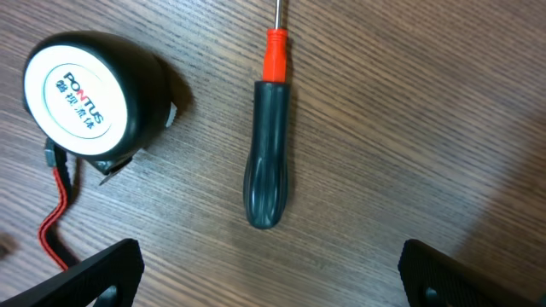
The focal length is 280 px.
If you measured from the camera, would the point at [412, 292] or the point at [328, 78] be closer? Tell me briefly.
The point at [412, 292] is the nearer one.
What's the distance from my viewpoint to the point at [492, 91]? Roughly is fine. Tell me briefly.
Depth: 0.14 m.
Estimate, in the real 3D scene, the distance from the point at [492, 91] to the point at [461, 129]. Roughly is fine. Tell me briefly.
I get 0.02 m.
